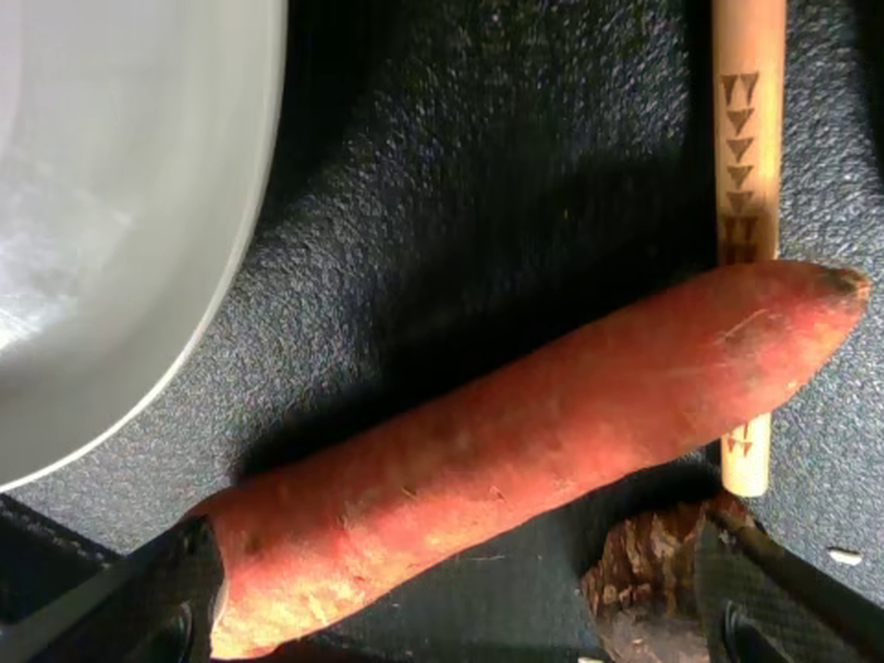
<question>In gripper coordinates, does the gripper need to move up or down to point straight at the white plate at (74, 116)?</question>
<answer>Up.</answer>
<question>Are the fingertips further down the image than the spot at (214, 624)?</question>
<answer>No.</answer>
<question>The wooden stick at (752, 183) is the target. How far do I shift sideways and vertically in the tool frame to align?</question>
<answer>Right by 3.8 centimetres; up by 5.6 centimetres.</answer>
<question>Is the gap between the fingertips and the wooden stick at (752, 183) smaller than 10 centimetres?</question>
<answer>Yes.</answer>
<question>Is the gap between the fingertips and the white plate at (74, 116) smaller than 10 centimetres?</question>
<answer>Yes.</answer>
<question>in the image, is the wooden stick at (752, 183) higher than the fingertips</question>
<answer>Yes.</answer>
